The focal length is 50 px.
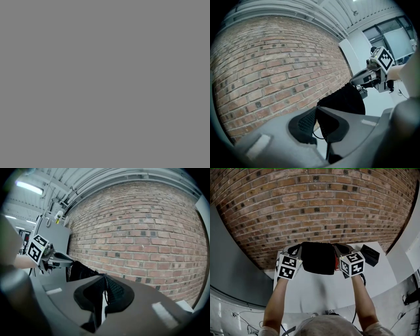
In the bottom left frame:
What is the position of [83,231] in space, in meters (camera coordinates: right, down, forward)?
(-0.310, -0.269, 0.626)

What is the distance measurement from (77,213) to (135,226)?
1156 mm

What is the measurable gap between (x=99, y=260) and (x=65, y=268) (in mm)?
672

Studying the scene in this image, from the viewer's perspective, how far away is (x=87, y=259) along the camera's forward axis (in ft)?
1.767

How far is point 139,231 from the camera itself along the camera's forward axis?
326 mm

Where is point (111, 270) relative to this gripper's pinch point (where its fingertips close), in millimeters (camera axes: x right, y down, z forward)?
(56, 110, 293)

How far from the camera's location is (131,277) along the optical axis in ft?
1.067

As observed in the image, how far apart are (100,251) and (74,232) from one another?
655mm

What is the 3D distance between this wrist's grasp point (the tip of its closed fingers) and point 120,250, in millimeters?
307

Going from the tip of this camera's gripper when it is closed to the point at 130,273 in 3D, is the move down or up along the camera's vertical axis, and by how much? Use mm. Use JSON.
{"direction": "down", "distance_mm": 114}

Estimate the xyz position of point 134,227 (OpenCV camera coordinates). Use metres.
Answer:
(0.231, -0.188, 0.344)

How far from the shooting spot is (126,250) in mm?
365

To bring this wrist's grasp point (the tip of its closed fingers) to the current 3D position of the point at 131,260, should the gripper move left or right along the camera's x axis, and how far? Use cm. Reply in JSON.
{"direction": "right", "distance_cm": 19.4}

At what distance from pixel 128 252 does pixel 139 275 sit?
19.4cm

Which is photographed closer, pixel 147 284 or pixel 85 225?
pixel 147 284

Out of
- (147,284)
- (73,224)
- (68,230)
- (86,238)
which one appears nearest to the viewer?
(147,284)

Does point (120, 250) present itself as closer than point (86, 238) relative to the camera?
Yes

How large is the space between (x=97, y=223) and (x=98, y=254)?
1.181 ft

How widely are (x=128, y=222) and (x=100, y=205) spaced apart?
497 mm

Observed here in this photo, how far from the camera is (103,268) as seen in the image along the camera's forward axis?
0.440 meters

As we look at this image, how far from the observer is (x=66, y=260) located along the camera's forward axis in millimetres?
169

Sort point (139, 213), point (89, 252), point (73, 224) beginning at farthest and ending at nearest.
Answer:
point (73, 224), point (89, 252), point (139, 213)

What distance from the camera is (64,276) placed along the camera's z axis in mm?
633

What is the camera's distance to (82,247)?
600mm

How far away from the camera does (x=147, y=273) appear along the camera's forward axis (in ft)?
0.900

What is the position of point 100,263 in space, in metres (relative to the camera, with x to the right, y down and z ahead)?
(-0.047, 0.113, 0.455)

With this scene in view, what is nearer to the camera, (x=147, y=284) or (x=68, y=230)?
(x=147, y=284)
